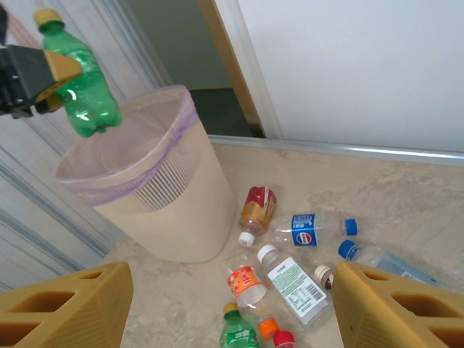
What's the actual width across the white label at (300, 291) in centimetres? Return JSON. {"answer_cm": 5.1}
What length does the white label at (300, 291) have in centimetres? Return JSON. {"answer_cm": 8.8}
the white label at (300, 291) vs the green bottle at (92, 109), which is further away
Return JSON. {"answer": "white label"}
